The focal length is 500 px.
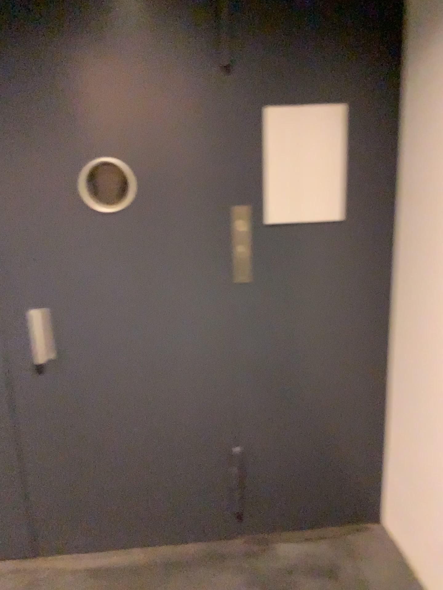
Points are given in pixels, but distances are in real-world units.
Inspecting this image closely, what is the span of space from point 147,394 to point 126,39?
132cm

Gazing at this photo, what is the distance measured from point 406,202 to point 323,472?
1218 mm

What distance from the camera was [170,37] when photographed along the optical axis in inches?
68.1

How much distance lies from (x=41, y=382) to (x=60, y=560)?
80cm

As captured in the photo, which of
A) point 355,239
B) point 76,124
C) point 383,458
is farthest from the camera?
point 383,458

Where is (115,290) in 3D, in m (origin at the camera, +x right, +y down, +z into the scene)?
(-0.40, 0.01, 1.90)

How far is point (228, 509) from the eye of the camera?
2156 mm

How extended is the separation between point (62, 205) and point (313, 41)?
1.08 meters

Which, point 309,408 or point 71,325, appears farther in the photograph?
point 309,408

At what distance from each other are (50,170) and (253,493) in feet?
5.11

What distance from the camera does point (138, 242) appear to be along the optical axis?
187 cm

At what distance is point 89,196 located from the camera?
182 centimetres

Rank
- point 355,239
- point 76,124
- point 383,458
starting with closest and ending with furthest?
1. point 76,124
2. point 355,239
3. point 383,458

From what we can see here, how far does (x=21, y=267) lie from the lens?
6.07 feet

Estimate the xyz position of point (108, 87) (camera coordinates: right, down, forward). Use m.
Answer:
(-0.39, -0.70, 1.73)

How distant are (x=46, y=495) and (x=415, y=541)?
1488mm

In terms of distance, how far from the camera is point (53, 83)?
1.72 metres

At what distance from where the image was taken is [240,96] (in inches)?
71.2

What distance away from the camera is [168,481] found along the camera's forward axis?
6.97 ft

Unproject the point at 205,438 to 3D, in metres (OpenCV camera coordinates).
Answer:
(-0.06, 0.63, 2.10)

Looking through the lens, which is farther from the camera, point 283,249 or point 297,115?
point 283,249

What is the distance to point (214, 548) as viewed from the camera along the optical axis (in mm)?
2166
